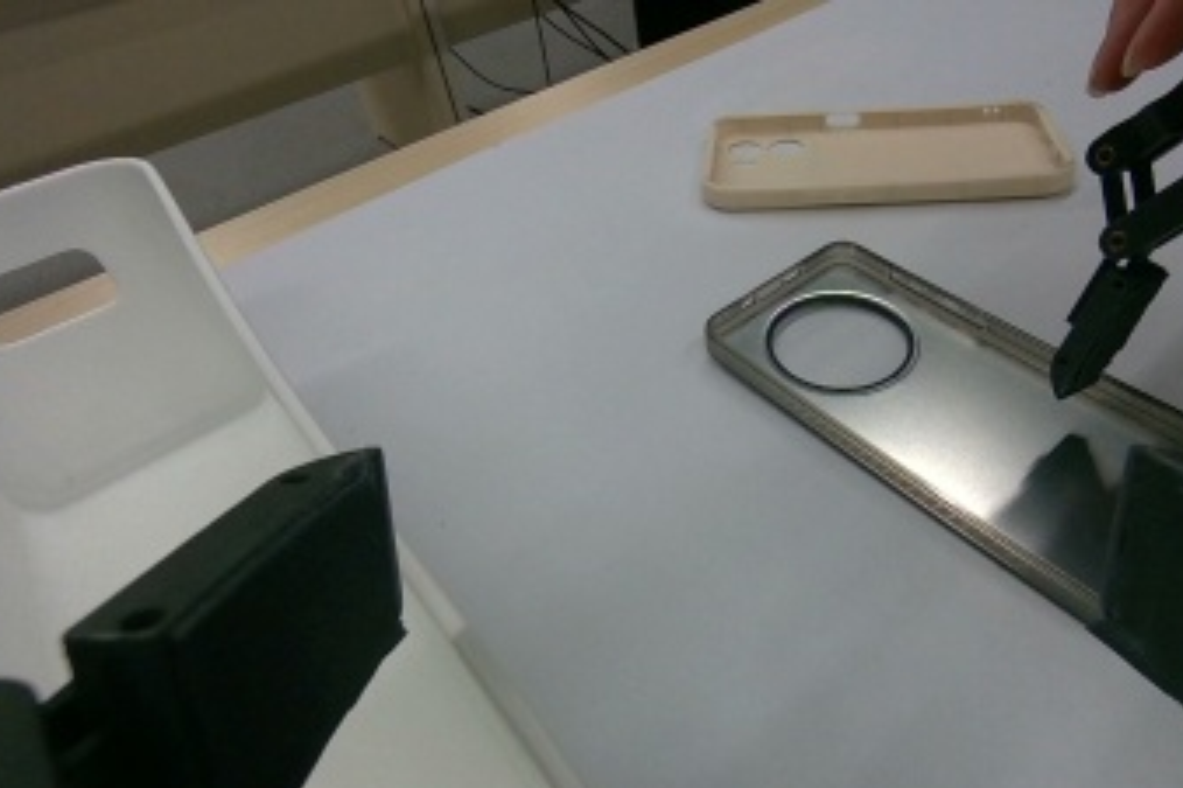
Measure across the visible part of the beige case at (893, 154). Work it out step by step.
Actual size ≈ 17.3 cm
Opposite edges: (707, 163), (1070, 147)
Size in the image = √((1070 - 707)² + (163 - 147)²) = 363 px
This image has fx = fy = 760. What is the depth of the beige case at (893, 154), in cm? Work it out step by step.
Depth = focal length · actual size / size in the image = 760 · 17.3 / 363 = 36.2 cm
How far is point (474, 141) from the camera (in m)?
0.497
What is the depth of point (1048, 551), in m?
0.215
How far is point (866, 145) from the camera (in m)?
0.391
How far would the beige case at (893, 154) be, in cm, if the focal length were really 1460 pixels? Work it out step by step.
Depth = focal length · actual size / size in the image = 1460 · 17.3 / 363 = 69.6 cm
